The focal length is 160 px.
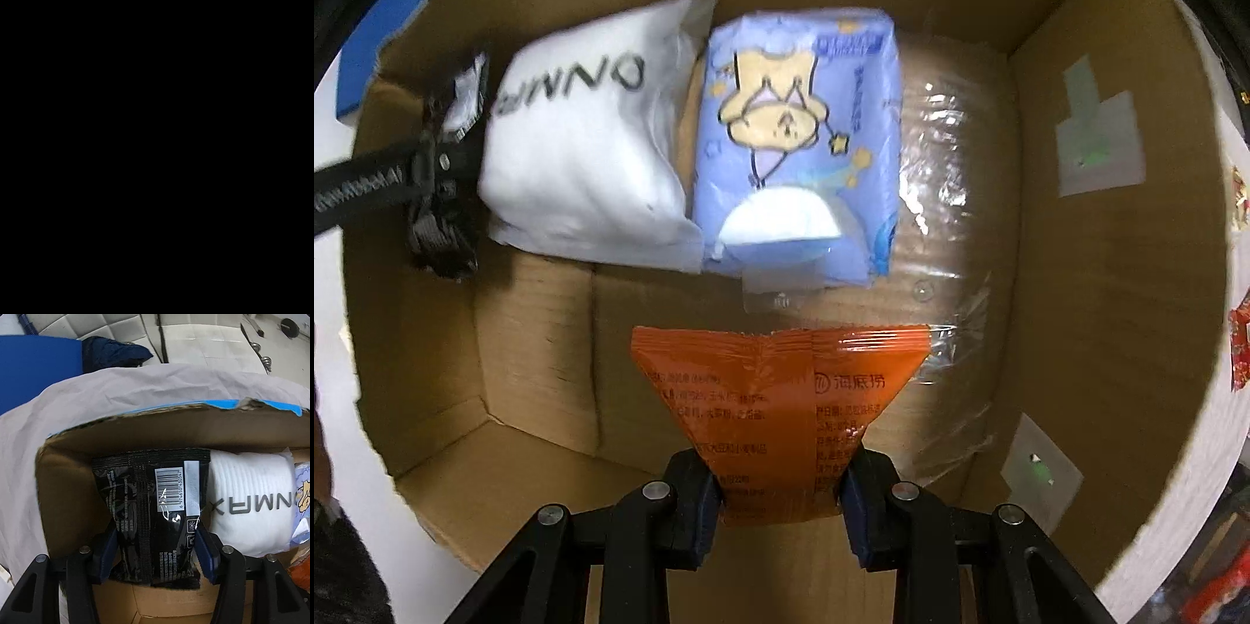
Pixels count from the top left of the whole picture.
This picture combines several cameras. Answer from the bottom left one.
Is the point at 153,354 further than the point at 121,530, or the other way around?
the point at 153,354

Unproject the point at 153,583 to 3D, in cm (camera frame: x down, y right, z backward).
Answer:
(8.1, -0.1, -8.9)

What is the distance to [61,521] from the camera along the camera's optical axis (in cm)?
8.0

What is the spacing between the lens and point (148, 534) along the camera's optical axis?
9.2cm

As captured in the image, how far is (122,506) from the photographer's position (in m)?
0.095

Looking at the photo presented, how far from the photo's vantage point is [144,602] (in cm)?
16.2

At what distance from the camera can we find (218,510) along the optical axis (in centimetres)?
10.7

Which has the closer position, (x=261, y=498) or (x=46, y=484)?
(x=46, y=484)

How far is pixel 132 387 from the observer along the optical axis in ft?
0.558

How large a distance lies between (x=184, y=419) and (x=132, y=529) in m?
0.071

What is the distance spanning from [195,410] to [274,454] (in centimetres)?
11.0

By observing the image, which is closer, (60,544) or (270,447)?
(60,544)

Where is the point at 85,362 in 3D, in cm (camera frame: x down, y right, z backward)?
(-39.2, -25.0, -43.1)

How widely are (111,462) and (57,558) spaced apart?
70mm

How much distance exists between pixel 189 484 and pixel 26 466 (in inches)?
9.06

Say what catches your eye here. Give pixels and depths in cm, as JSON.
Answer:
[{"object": "black foil snack packet", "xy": [153, 509], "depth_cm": 9.2}, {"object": "white pillow-shaped pack", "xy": [249, 504], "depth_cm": 10.1}]

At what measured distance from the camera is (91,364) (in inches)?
17.18

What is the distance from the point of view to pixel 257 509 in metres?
0.099
